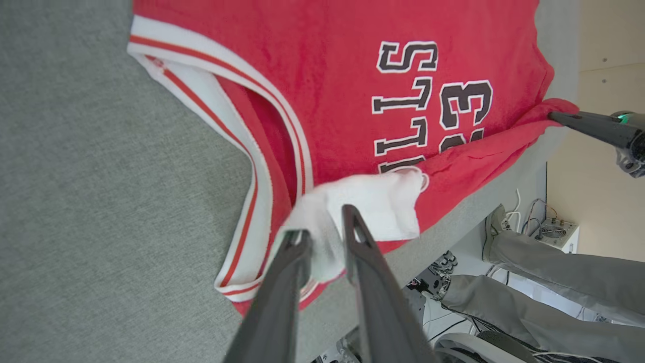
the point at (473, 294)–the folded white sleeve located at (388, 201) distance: 37.9 inches
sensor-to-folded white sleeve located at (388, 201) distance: 6.1 inches
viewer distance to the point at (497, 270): 45.1 inches
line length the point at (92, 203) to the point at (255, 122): 3.5 inches
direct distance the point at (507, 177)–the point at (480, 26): 8.3 inches
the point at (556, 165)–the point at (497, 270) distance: 27.2 inches
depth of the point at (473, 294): 34.8 inches
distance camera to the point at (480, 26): 9.1 inches
